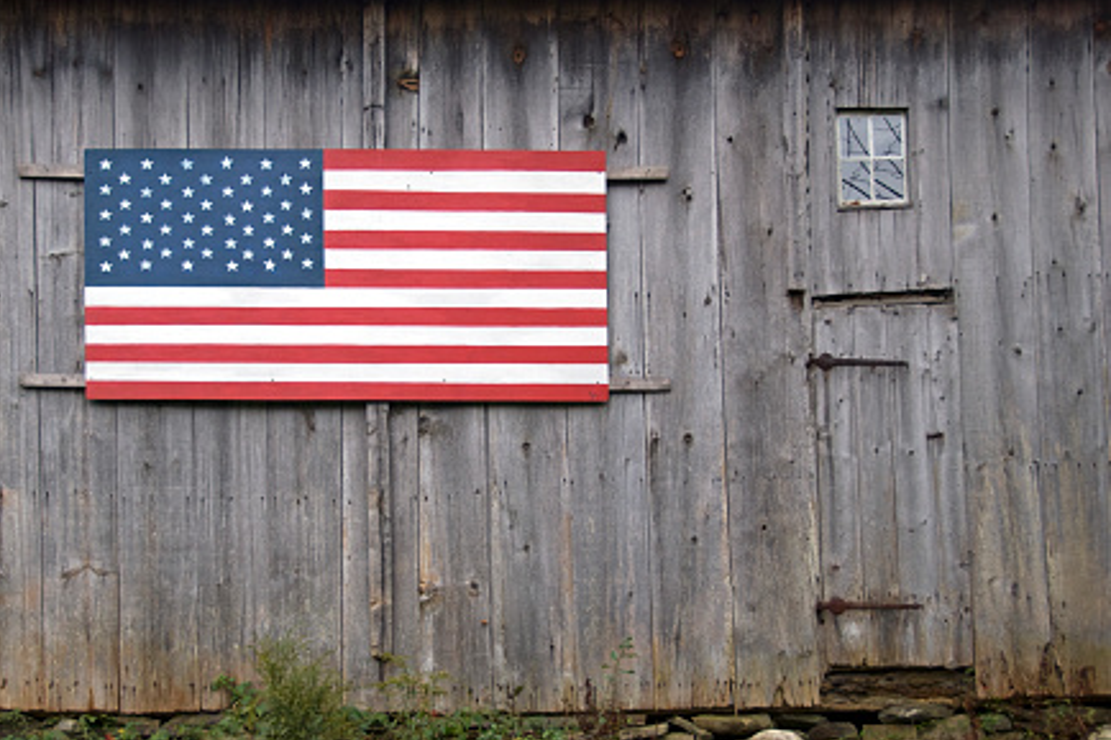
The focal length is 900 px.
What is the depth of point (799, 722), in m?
4.930
